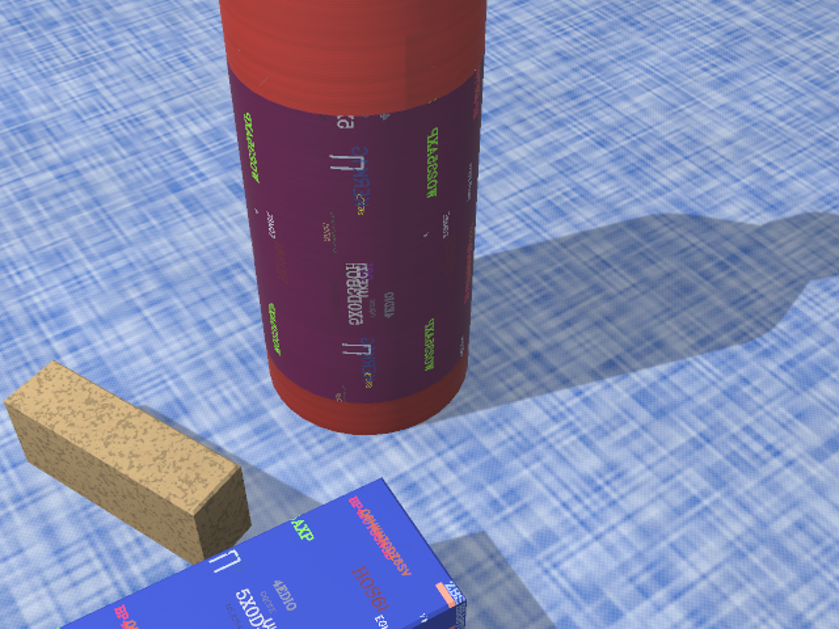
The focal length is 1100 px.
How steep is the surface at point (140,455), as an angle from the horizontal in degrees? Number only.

0

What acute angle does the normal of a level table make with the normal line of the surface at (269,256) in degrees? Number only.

90

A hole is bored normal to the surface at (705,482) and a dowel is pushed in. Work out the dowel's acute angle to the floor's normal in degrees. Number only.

0

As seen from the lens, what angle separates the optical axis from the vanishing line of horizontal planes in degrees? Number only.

45

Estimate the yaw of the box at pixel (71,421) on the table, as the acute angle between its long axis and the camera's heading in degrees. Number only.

57

